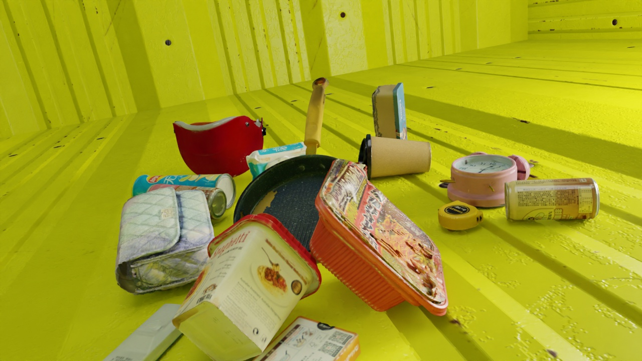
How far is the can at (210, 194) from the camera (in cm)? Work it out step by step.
Edges: (151, 185), (221, 216)
Real size across the view ≈ 14.2 cm
Size in the image = √((221 − 151)² + (216 − 185)²) = 77 px
Focal length ≈ 460 px
Distance from the camera = focal length × real size / size in the image = 460 × 14.2 / 77 = 84.8 cm
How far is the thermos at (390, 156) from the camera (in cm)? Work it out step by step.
Edges: (358, 155), (430, 164)
Real size across the view ≈ 14.6 cm
Size in the image = √((430 − 358)² + (164 − 155)²) = 73 px
Distance from the camera = focal length × real size / size in the image = 460 × 14.6 / 73 = 92.0 cm
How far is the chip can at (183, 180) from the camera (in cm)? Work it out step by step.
Edges: (136, 178), (236, 192)
Real size across the view ≈ 20.5 cm
Size in the image = √((236 − 136)² + (192 − 178)²) = 101 px
Distance from the camera = focal length × real size / size in the image = 460 × 20.5 / 101 = 93.4 cm
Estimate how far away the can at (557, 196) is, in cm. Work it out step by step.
Edges: (505, 200), (599, 198)
Real size across the view ≈ 13.4 cm
Size in the image = √((599 − 505)² + (200 − 198)²) = 94 px
Distance from the camera = focal length × real size / size in the image = 460 × 13.4 / 94 = 65.6 cm
